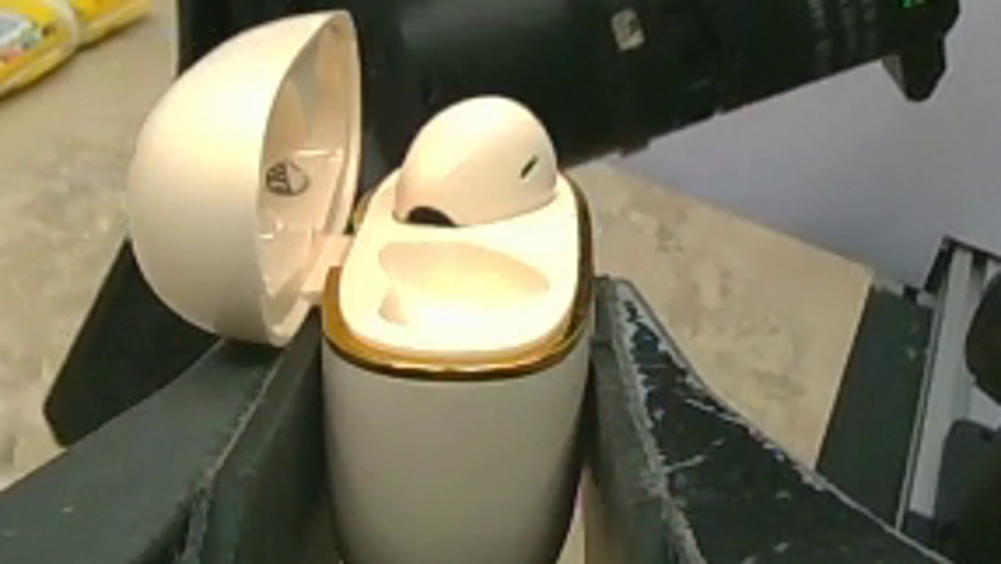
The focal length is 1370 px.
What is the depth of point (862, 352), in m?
0.657
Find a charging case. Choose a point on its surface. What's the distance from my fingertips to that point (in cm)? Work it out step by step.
Where the fingertips would meet: at (464, 321), depth ≈ 14.8 cm
Charging case: at (453, 320), depth ≈ 11.4 cm
Forward = object depth - fingertip depth = 11.4 - 14.8 = -3.4 cm
Right of the fingertips ≈ 0.1 cm
Down from the fingertips ≈ -0.6 cm
Total distance = √(forward² + right² + down²) = √((-3.4)² + 0.1² + (-0.6)²) = 3.5 cm
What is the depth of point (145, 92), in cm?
71.2
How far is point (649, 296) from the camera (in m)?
0.654
